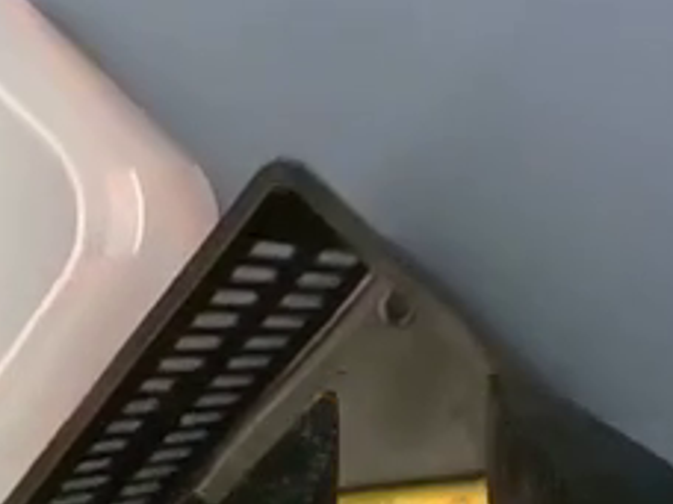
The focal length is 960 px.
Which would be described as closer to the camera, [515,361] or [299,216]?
[299,216]

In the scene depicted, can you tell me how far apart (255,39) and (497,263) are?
83 millimetres

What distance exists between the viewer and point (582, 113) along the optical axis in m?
0.205

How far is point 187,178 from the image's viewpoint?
0.775 feet

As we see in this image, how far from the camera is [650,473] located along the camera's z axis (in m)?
0.080

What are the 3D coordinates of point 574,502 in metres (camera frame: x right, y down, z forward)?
(0.020, 0.021, 0.080)

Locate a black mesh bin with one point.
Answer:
(187,378)

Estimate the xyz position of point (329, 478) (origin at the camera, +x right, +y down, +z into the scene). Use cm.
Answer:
(-0.1, 2.0, 8.4)

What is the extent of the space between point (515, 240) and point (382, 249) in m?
0.053

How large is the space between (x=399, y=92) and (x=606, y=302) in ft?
0.218

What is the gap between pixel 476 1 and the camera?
0.214 m

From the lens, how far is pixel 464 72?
21.7 centimetres

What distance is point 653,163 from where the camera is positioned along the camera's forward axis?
0.655 ft

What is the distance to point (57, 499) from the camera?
0.219 meters

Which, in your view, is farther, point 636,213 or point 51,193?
point 51,193

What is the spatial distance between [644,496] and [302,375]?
6.53 inches

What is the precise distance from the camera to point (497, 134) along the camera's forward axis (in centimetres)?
21.4

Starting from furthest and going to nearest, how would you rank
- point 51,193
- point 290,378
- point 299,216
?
1. point 51,193
2. point 290,378
3. point 299,216
